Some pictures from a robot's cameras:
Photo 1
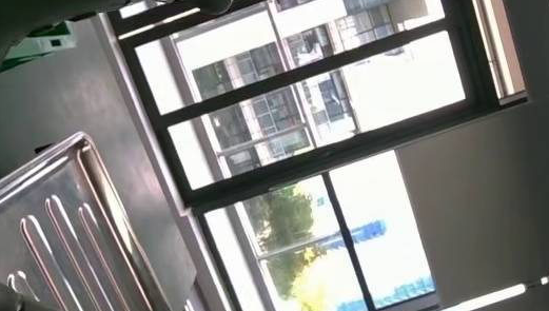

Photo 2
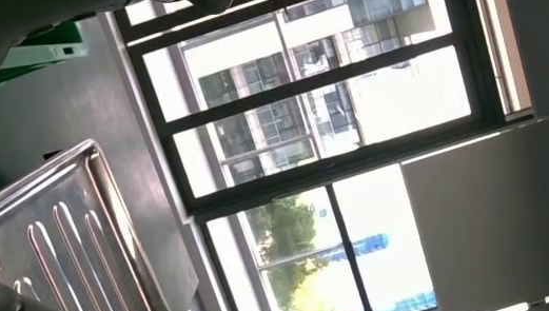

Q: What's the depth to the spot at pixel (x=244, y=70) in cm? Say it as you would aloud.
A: two hundred eighty-one centimetres
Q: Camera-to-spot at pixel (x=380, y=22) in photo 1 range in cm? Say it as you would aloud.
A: two hundred sixty-four centimetres
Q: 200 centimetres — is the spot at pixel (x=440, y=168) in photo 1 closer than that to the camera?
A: no
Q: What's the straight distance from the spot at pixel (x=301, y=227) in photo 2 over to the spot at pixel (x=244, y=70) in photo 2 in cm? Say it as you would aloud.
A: one hundred nine centimetres
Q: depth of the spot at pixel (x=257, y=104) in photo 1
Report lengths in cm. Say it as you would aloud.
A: two hundred eighty-five centimetres
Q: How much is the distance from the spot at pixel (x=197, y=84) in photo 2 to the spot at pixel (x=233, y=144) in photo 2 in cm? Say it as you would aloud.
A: forty-four centimetres
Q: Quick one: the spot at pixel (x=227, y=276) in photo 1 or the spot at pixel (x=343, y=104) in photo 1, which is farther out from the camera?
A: the spot at pixel (x=227, y=276) in photo 1
